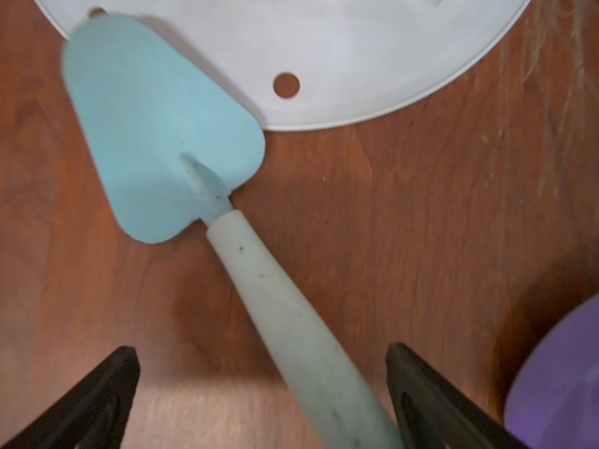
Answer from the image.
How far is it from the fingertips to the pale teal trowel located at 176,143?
From the fingertips, the distance to the pale teal trowel located at 176,143 comes to 92 mm.
